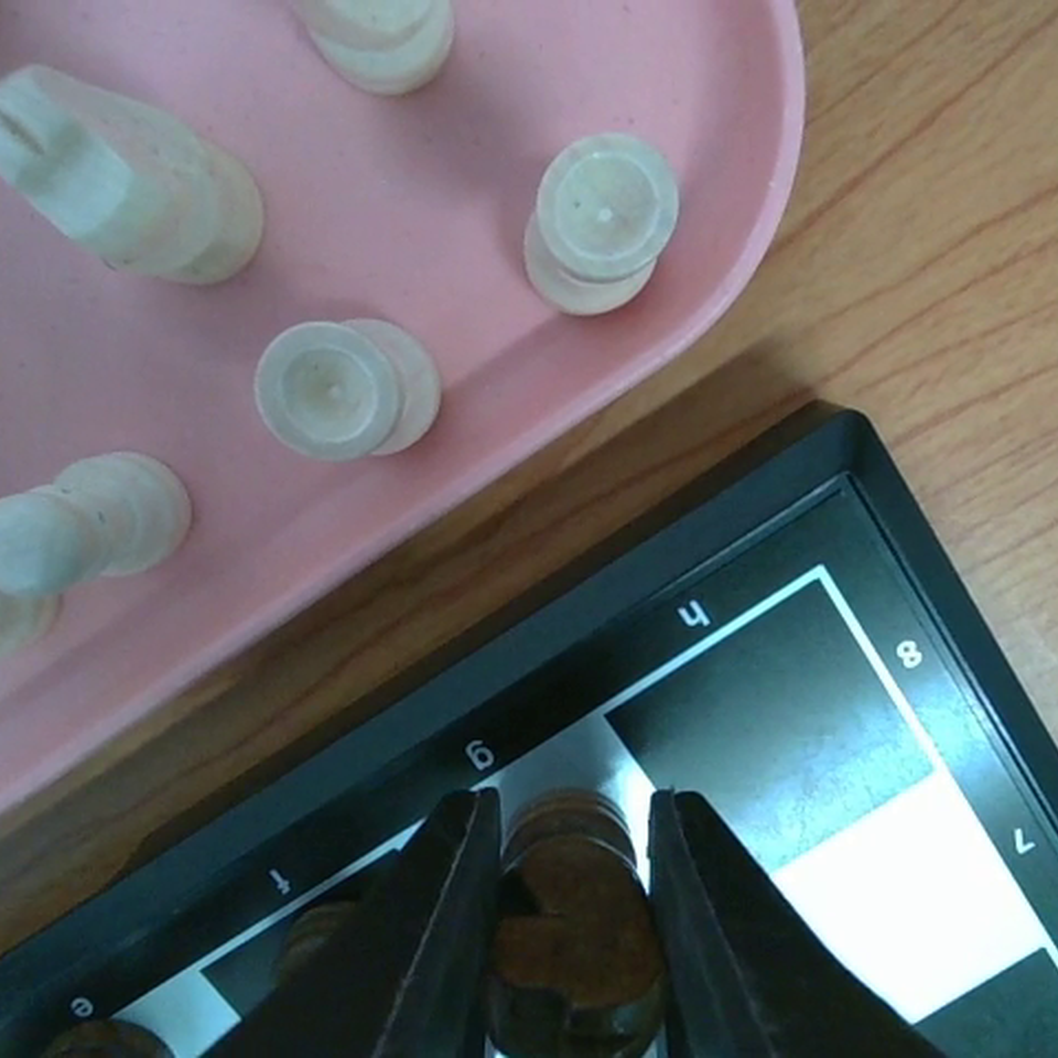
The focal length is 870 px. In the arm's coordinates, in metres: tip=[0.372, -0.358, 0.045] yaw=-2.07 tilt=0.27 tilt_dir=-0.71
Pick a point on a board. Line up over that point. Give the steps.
Board: pixel (779, 739)
Going straight down, the gripper lands at: (577, 844)
Gap right in the picture: about 0.026 m
Gap up in the picture: about 0.006 m
Picture right, in the arm's axes = (cos(yaw), sin(yaw)) = (cos(-2.07), sin(-2.07)) = (-0.479, -0.878)
Picture up, in the arm's axes = (-sin(yaw), cos(yaw)) = (0.878, -0.479)
Move = gap right * picture right + gap up * picture up = 0.026 * (-0.479, -0.878) + 0.006 * (0.878, -0.479) = (-0.007, -0.026) m
New position = tip + move = (0.372, -0.358) + (-0.007, -0.026) = (0.365, -0.384) m
Length of the move = sqrt((-0.007)^2 + (-0.026)^2) = 0.027 m
Lined up already (within 0.02 m)? 0.027 >= 0.02, so no
